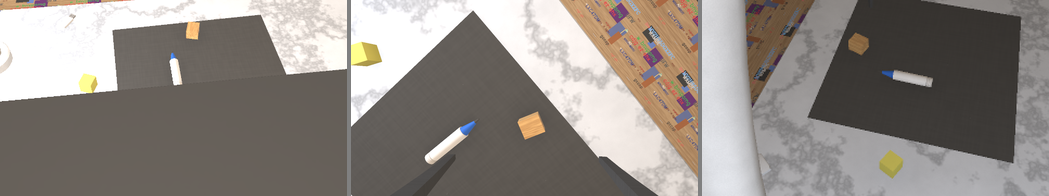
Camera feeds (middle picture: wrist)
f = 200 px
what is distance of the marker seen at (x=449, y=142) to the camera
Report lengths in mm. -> ~278 millimeters
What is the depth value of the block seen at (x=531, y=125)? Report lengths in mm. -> ~261 millimeters
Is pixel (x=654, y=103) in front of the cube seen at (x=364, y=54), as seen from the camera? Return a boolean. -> false
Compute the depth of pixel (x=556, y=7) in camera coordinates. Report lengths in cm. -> ~26.7 centimeters
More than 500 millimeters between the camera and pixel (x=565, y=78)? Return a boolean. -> false
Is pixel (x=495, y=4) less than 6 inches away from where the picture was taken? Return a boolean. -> false
